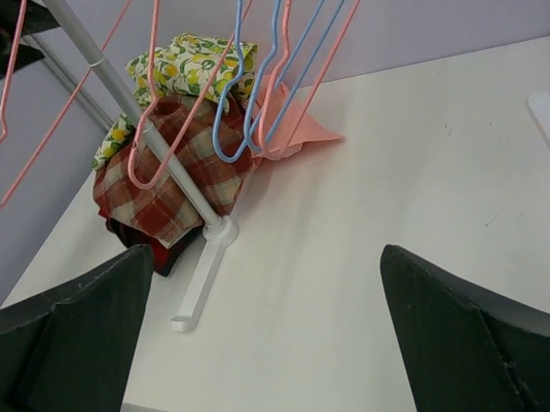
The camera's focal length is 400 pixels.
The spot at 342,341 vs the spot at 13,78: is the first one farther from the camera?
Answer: No.
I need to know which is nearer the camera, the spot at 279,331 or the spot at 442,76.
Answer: spot at 279,331
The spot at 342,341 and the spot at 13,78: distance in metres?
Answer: 0.948
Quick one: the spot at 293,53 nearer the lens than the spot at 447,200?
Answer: No.
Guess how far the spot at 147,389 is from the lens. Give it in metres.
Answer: 0.569
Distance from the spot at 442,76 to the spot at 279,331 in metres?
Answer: 0.556
